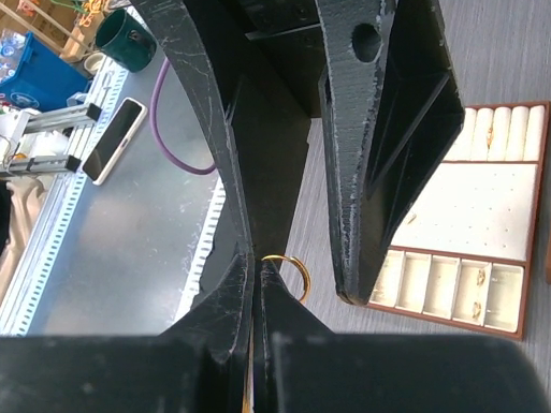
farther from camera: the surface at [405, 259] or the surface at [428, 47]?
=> The surface at [405, 259].
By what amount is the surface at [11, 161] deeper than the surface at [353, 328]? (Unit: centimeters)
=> 49.6 centimeters.
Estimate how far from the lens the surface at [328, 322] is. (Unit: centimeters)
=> 43.5 centimeters.
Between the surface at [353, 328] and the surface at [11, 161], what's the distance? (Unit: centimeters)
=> 86.0 centimeters.
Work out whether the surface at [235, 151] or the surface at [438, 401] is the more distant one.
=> The surface at [235, 151].
